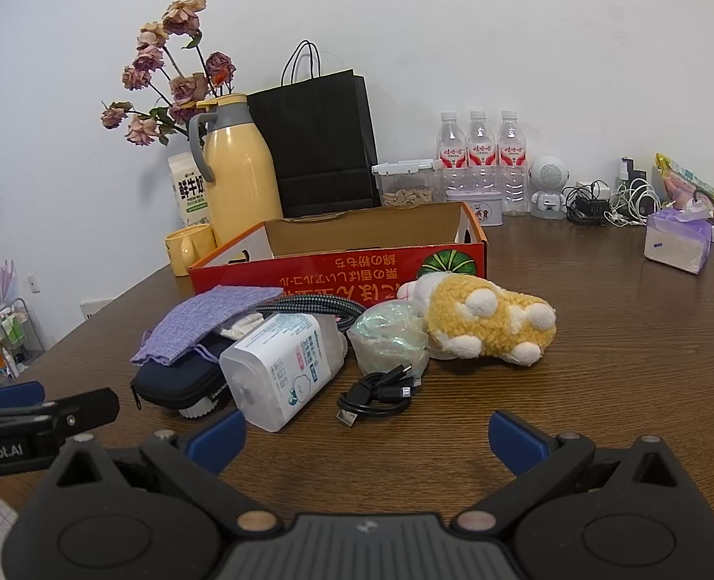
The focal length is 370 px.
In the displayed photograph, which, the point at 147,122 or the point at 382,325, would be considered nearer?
the point at 382,325

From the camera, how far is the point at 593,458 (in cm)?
7.3

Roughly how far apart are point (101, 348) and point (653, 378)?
616mm

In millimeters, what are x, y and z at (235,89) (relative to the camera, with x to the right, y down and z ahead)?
(-299, -502, 796)

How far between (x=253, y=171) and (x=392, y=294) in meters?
0.407

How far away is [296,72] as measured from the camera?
753mm

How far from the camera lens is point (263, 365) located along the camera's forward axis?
0.222m

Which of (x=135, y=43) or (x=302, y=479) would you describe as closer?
(x=302, y=479)

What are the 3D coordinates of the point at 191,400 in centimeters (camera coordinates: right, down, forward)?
(-12.2, 7.9, 24.7)

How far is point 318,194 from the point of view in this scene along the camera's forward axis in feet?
2.459

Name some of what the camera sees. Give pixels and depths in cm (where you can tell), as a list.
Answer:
- clear cotton-swab box (283, 368)
- coiled black USB cable (376, 395)
- yellow plush paw (489, 323): 24.9 cm
- open red cardboard box (338, 267): 37.3 cm

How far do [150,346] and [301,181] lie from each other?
54.0cm

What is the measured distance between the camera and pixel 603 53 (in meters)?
0.576

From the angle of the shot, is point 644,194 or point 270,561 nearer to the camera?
point 270,561

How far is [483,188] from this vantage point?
0.713 metres

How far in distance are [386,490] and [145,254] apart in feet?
3.687

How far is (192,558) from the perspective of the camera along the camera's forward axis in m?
0.041

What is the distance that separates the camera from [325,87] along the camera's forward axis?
2.157ft
